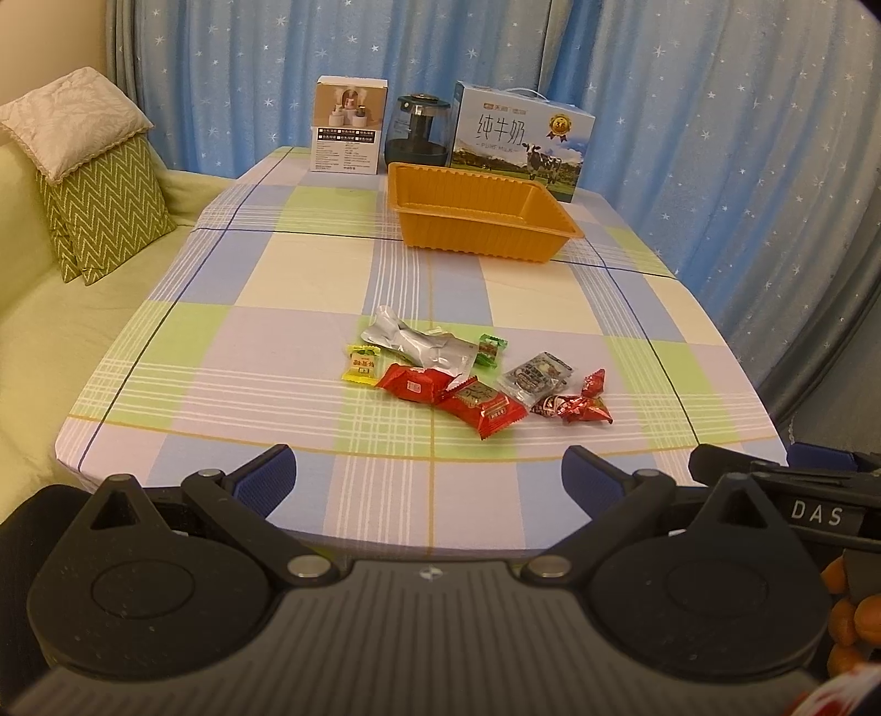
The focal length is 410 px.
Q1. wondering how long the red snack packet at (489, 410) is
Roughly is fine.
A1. 6 centimetres

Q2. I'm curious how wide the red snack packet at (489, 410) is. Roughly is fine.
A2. 4 centimetres

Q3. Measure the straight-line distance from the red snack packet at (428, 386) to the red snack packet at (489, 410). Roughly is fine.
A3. 6 centimetres

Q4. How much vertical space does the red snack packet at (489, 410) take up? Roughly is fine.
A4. 4 centimetres

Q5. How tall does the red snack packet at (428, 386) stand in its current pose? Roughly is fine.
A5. 3 centimetres

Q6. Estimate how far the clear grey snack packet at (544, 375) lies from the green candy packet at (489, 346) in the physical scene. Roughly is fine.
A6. 7 centimetres

